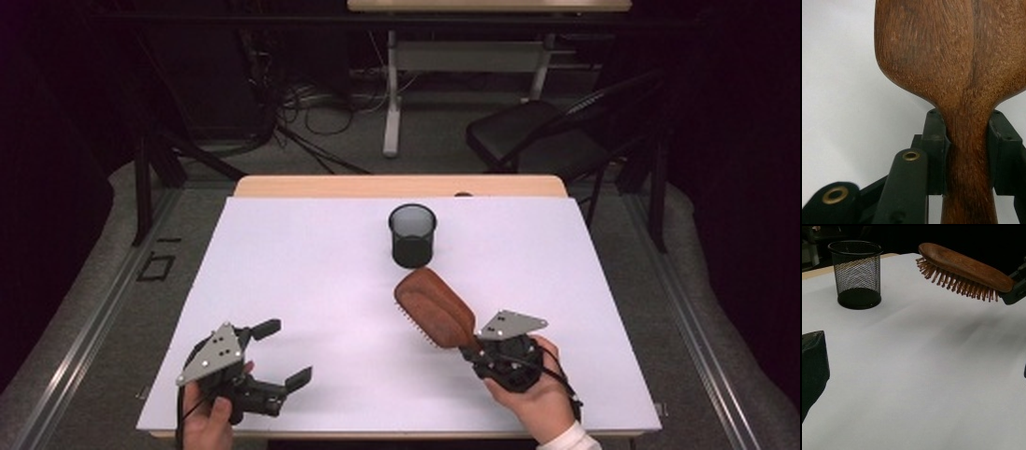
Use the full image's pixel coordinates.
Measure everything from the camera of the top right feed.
Is the wooden hairbrush at (961, 60) or the point at (904, 99) the nearer one?
a) the point at (904, 99)
b) the wooden hairbrush at (961, 60)
b)
Is the point at (846, 174) or the point at (879, 37) the nearer one?
a) the point at (846, 174)
b) the point at (879, 37)
b)
Is the point at (845, 25) or the point at (1013, 182) the nearer one?
a) the point at (1013, 182)
b) the point at (845, 25)
a)
What's the z-distance of the point at (959, 136) from the camera?
a) 44 millimetres
b) 72 millimetres
b)
Where along the depth axis is the point at (977, 169), counting from the camera?
a) 71 millimetres
b) 117 millimetres
c) 194 millimetres
a)
Quick check: how far is the point at (1013, 182) from the wooden hairbrush at (961, 60)?
a) 106 millimetres
b) 32 millimetres
c) 48 millimetres
d) 71 millimetres
c)
I need the actual distance from the point at (977, 169) to the point at (846, 174), not the on-screen one.
a) 36 millimetres
b) 121 millimetres
c) 223 millimetres
d) 65 millimetres
b)
Measure the straight-line distance from the point at (959, 136) to the point at (879, 37).
a) 186 millimetres
b) 74 millimetres
c) 117 millimetres
d) 46 millimetres
d)
